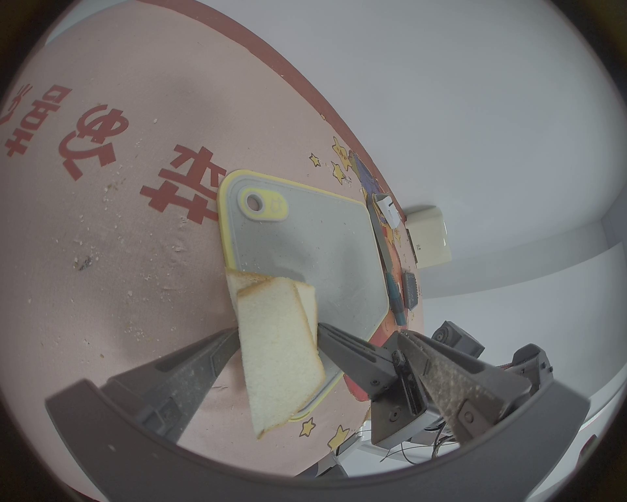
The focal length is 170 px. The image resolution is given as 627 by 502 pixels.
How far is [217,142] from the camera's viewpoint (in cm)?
10.4

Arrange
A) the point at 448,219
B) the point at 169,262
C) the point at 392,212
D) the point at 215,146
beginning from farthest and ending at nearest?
1. the point at 448,219
2. the point at 392,212
3. the point at 215,146
4. the point at 169,262

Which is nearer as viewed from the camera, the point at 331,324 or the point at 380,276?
the point at 331,324

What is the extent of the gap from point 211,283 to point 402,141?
21.03 inches

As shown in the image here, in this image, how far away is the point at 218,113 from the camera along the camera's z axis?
0.343 feet

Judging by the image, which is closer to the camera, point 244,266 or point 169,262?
point 169,262

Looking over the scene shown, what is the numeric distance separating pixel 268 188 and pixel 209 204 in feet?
0.173

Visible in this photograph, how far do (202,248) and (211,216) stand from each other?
0.069 ft

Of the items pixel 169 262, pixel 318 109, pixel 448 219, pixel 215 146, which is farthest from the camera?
pixel 448 219

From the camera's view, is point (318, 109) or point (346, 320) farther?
point (318, 109)

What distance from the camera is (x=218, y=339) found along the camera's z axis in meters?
0.073

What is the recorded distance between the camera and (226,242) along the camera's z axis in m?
0.099

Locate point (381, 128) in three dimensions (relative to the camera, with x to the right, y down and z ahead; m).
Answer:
(0.171, -0.320, 0.365)

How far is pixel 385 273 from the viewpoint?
1.049 feet

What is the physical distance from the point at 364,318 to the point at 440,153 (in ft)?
1.727

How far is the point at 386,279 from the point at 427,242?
45.6cm

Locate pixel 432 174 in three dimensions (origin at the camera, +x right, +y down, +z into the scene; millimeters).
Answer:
(399, -263, 477)

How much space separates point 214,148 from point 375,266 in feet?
0.880

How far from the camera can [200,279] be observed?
8.5cm

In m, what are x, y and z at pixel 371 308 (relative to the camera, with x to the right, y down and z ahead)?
(0.084, 0.086, 0.240)

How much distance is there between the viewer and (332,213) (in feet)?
0.669

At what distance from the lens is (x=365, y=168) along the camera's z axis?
14.72 inches

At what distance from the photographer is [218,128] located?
10.4 centimetres
